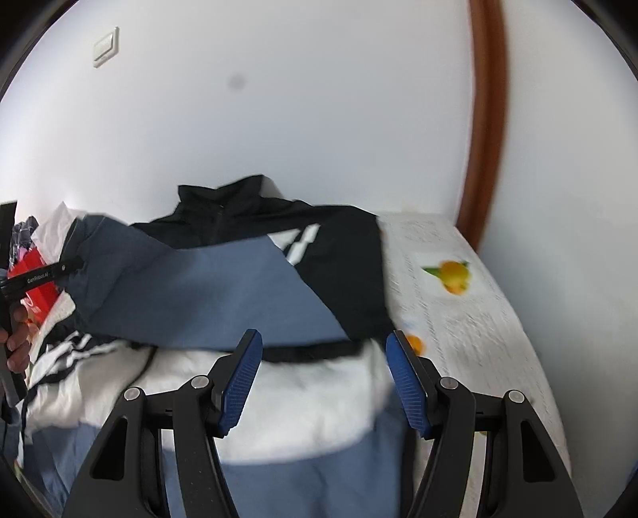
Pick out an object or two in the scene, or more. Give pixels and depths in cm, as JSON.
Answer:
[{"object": "brown corner post", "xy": [485, 120], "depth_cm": 33.9}, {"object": "tablecloth", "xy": [459, 319], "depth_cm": 27.0}]

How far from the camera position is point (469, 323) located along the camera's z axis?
262 mm

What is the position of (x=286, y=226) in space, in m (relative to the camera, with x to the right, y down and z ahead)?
(-0.062, -0.073, 0.438)

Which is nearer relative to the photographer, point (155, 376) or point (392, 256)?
point (155, 376)

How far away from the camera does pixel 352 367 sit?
22.7 centimetres

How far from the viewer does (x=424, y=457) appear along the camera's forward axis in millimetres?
151

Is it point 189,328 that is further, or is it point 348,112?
point 348,112

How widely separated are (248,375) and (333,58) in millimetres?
485

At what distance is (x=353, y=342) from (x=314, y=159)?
360mm

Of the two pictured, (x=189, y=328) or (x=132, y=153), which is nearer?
(x=189, y=328)

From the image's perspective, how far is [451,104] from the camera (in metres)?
0.363

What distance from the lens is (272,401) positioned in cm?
20.1

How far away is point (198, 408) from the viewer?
5.6 centimetres

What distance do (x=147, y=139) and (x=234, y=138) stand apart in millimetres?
220

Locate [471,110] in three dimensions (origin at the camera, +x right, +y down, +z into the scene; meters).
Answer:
(0.315, -0.326, 0.360)

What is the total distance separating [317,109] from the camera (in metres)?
0.388

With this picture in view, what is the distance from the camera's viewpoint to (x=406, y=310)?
28.7 cm

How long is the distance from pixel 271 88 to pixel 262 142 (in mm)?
113
